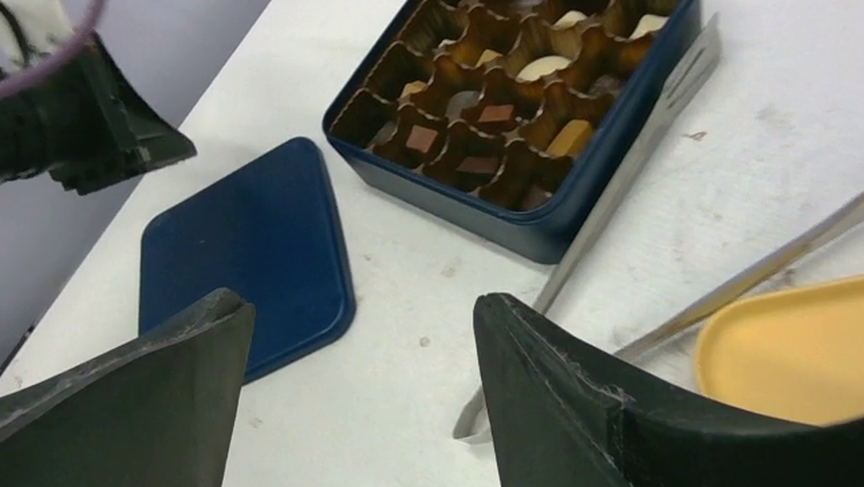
**To reach the yellow tray @ (x=820, y=353), does the blue lid @ (x=248, y=239) need to go left or right, judging by the image?**
right

**Toward the blue lid @ (x=248, y=239): does the yellow tray @ (x=820, y=353) go closer to the camera or farther from the camera?**
farther

**In the photo, compared with the yellow tray @ (x=820, y=353), is the blue lid @ (x=248, y=239) down or up?**
up

